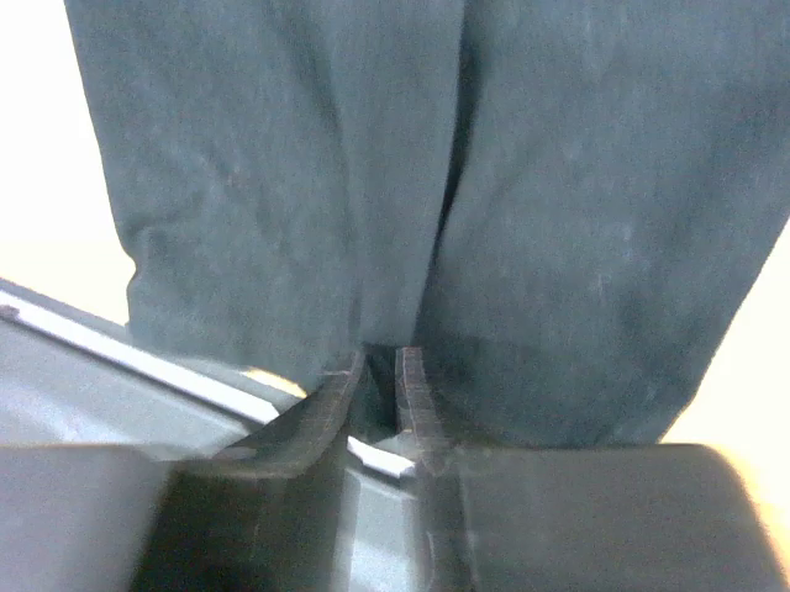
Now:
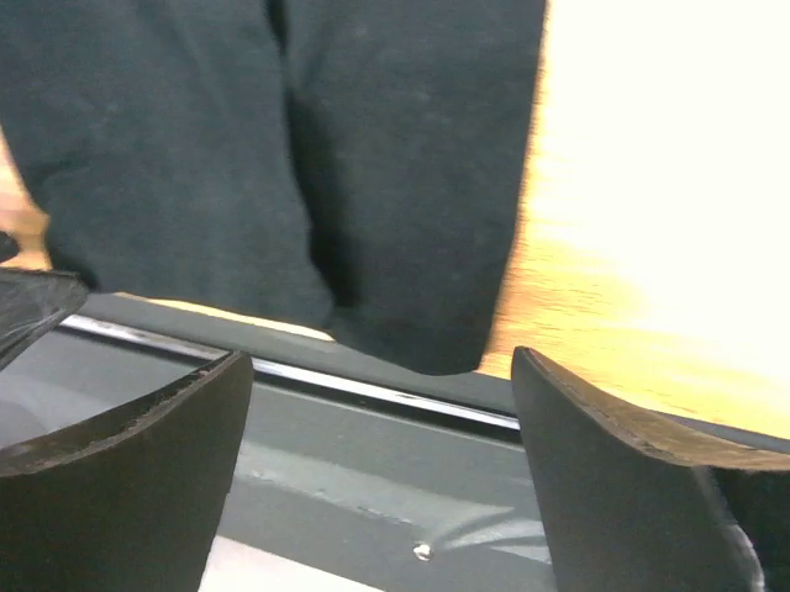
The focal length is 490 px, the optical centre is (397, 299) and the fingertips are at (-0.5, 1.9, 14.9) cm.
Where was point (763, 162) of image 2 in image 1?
out of view
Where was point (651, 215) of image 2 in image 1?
out of view
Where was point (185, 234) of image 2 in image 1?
[293, 316]
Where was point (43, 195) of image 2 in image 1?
[137, 247]
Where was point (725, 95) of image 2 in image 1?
out of view
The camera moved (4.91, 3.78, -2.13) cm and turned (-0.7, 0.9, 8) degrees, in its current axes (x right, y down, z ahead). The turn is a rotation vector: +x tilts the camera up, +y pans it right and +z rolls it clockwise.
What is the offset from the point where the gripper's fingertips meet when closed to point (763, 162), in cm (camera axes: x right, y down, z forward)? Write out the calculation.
Match in image 1: out of view, so can't triangulate
Depth ≈ 13.9 cm
Right of the camera ≈ 10.6 cm
Down from the camera ≈ -4.0 cm
From the fingertips = (right, down, depth) − fingertips = (10.6, -4.0, 13.9) − (-0.5, 1.9, 14.9) = (11.1, -5.9, -1.0) cm
Between the fingers? no
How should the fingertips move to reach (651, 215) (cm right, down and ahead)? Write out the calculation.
Match in image 1: out of view, so can't triangulate
Depth ≈ 15.4 cm
Right of the camera = (x − centre x) × depth ÷ focal length = (651 − 397) × 15.4 ÷ 490 = 8.0 cm
Down from the camera = (y − centre y) × depth ÷ focal length = (215 − 299) × 15.4 ÷ 490 = -2.6 cm
From the fingertips = (right, down, depth) − fingertips = (8.0, -2.6, 15.4) − (-0.5, 1.9, 14.9) = (8.5, -4.5, 0.5) cm
Between the fingers? no
